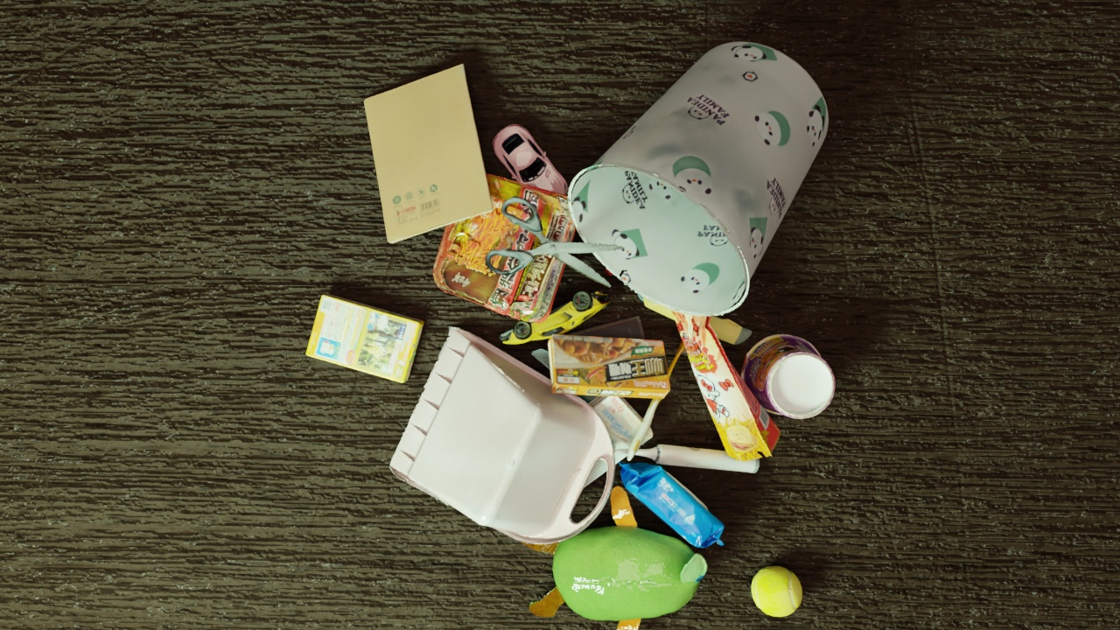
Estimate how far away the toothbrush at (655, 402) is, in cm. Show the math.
Edges: (685, 345), (628, 461)
Physical span across the line of sight ≈ 17.0 cm
Apparent span = √((685 − 628)² + (461 − 345)²) = 129 px
Focal length ≈ 800 px
Depth = focal length × physical span / apparent span = 800 × 17.0 / 129 = 105.4 cm
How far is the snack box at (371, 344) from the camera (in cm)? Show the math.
Edges: (313, 322), (415, 352)
Physical span across the line of sight ≈ 14.5 cm
Apparent span = √((415 − 313)² + (352 − 322)²) = 106 px
Depth = focal length × physical span / apparent span = 800 × 14.5 / 106 = 109.4 cm
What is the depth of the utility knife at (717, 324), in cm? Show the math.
Edges: (640, 296), (746, 340)
Physical span across the line of sight ≈ 15.4 cm
Apparent span = √((746 − 640)² + (340 − 296)²) = 115 px
Depth = focal length × physical span / apparent span = 800 × 15.4 / 115 = 107.1 cm
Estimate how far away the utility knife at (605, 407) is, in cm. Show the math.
Edges: (541, 348), (632, 446)
Physical span across the line of sight ≈ 17.8 cm
Apparent span = √((632 − 541)² + (446 − 348)²) = 134 px
Depth = focal length × physical span / apparent span = 800 × 17.8 / 134 = 106.3 cm
